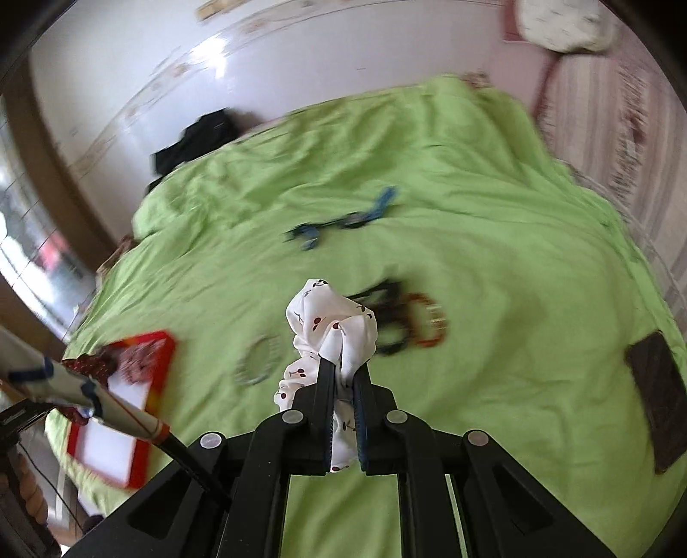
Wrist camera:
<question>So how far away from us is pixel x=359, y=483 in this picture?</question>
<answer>Its depth is about 179 mm.</answer>
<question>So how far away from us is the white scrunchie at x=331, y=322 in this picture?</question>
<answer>Its depth is about 119 mm.</answer>
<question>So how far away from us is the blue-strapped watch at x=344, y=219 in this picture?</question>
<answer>Its depth is about 457 mm.</answer>
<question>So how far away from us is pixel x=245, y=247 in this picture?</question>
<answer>Its depth is about 493 mm.</answer>
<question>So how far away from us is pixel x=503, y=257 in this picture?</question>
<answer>Its depth is about 292 mm.</answer>
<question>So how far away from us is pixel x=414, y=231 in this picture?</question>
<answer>Its depth is about 378 mm.</answer>
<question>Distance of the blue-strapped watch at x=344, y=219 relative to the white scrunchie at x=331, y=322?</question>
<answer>370 mm or so.</answer>
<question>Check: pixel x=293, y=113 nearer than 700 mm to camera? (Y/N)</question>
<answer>Y.</answer>
